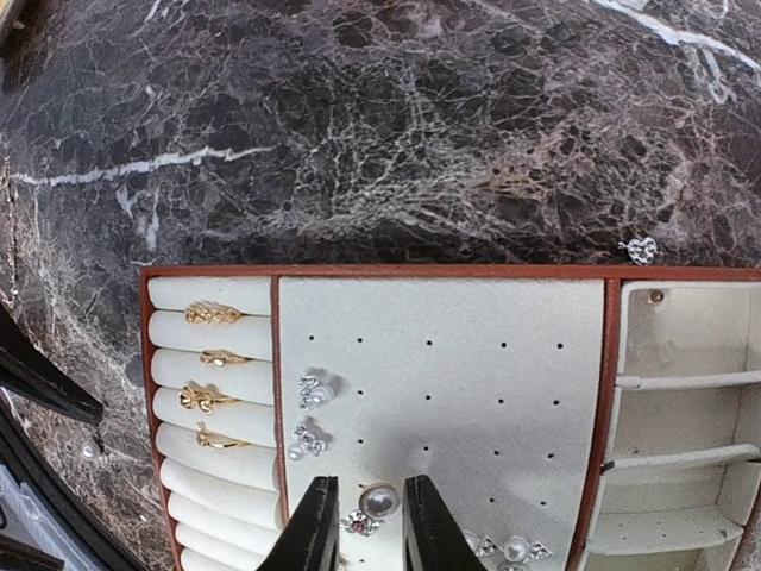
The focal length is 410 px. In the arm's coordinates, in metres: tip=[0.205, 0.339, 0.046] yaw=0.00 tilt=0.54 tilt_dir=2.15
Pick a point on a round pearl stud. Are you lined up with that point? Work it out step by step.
Round pearl stud: at (378, 500)
Going straight down, the gripper lands at: (385, 472)
Offset right in the image ≈ -0.001 m
Offset up in the image ≈ -0.009 m
Image right, in the arm's axes = (cos(yaw), sin(yaw)) = (cos(0.00), sin(0.00)) = (1.000, 0.000)
Image up, in the arm's axes = (-sin(yaw), cos(yaw)) = (0.000, 1.000)
Move = offset right × image right + offset up × image up = -0.001 × (1.000, 0.000) + (-0.009) × (0.000, 1.000) = (-0.001, -0.009) m
New position = tip + move = (0.205, 0.339) + (-0.001, -0.009) = (0.204, 0.330) m
Distance to move = √((-0.001)² + (-0.009)²) = 0.009 m
Lined up (within 0.02 m)? 0.009 < 0.02, so yes
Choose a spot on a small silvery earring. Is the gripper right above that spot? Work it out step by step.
Small silvery earring: at (315, 395)
Going straight down, the gripper lands at: (385, 472)
Offset right in the image ≈ -0.019 m
Offset up in the image ≈ 0.021 m
Image right, in the arm's axes = (cos(yaw), sin(yaw)) = (cos(0.00), sin(0.00)) = (1.000, 0.000)
Image up, in the arm's axes = (-sin(yaw), cos(yaw)) = (0.000, 1.000)
Move = offset right × image right + offset up × image up = -0.019 × (1.000, 0.000) + 0.021 × (0.000, 1.000) = (-0.019, 0.021) m
New position = tip + move = (0.205, 0.339) + (-0.019, 0.021) = (0.186, 0.360) m
Distance to move = √((-0.019)² + 0.021²) = 0.028 m
Lined up (within 0.02 m)? 0.028 ≥ 0.02, so no
